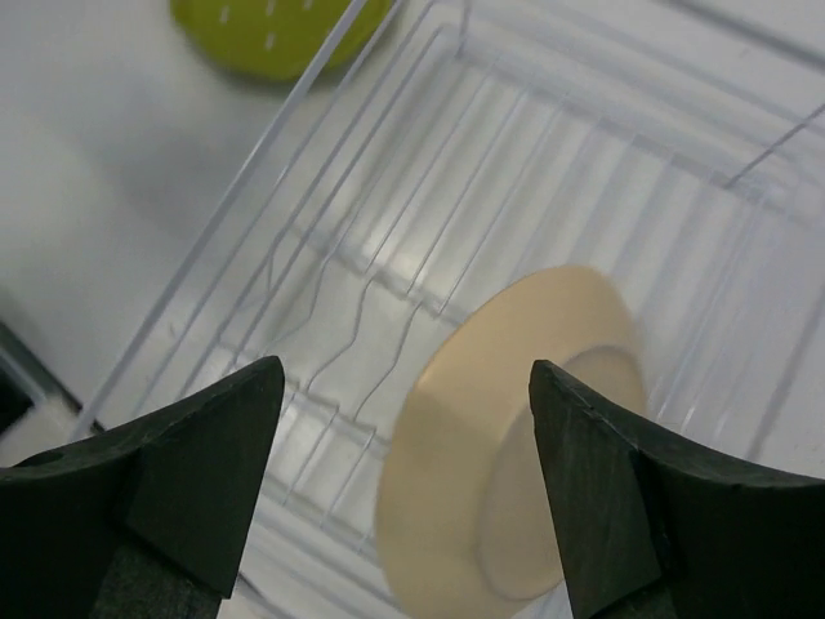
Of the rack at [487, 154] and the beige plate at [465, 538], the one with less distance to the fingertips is the beige plate.
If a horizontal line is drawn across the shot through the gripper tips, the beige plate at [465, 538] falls below it.
